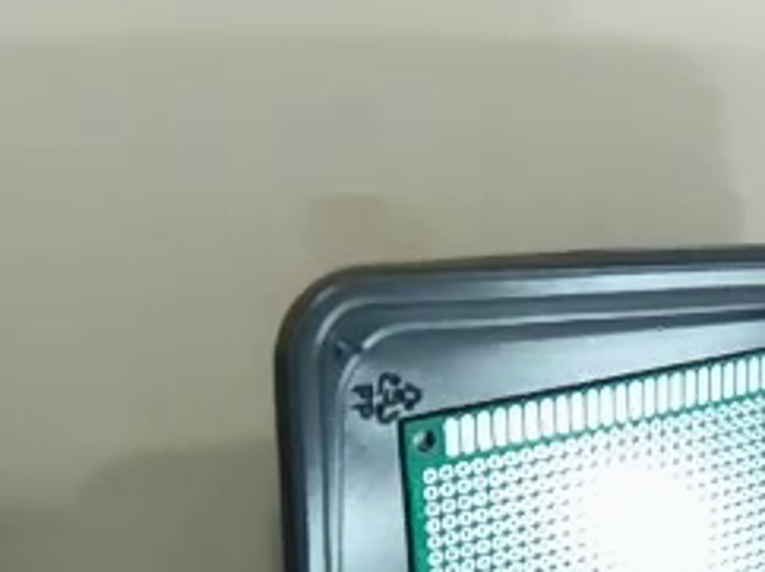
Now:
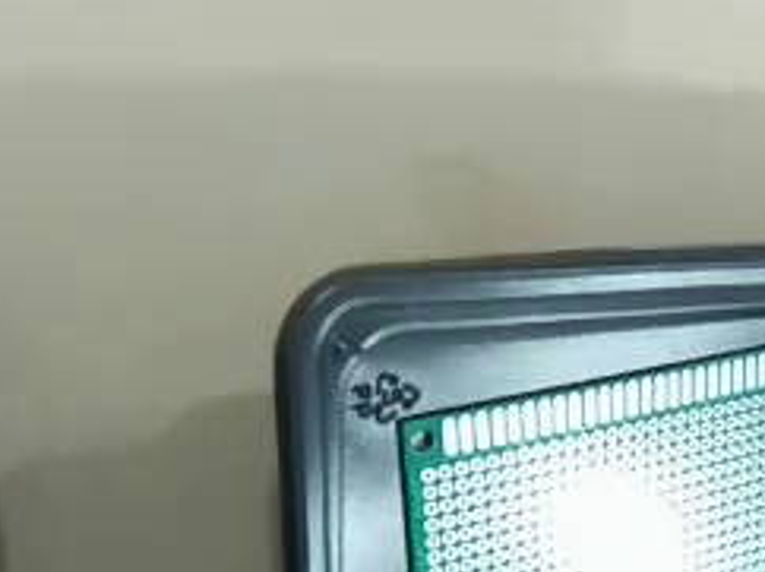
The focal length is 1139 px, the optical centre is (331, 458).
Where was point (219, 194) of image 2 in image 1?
[131, 236]
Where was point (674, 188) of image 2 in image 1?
[575, 211]
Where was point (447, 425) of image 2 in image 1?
moved
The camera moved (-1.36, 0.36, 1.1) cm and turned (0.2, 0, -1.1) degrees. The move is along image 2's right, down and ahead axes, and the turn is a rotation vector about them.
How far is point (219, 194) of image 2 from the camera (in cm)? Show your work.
In image 1: (131, 236)
Lens distortion: small
With the camera's turn undone = (131, 236) rotated by (-0.2, 0, 1.1) degrees = (135, 236)
Parallax in x = 135 - 219 = -84 px
Pixels from centre = 135 - 331 = -196 px
Depth = (focal length · move right - pixels from centre · move ahead) / parallax = (1139 · (-1.36) - (-196) · 1.1) / (-84) = (-1549.04 - (-215.6)) / (-84) = -1333.44 / (-84) = 15.9 cm
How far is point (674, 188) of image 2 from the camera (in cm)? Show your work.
In image 1: (575, 211)
Lens distortion: too large to triangulate
Estimated depth ≈ 17.5 cm
